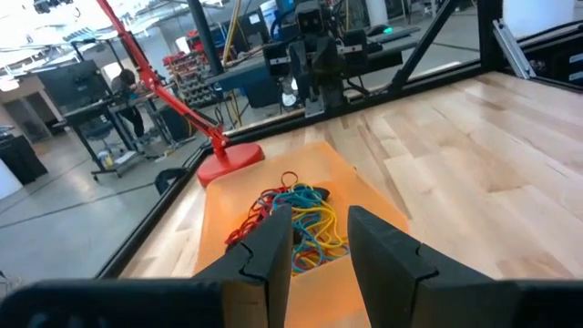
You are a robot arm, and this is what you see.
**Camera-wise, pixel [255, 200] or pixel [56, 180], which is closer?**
pixel [255, 200]

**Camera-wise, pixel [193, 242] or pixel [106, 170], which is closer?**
pixel [193, 242]

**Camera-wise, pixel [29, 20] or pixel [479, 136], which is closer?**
pixel [479, 136]

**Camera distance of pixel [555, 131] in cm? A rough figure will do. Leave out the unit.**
31

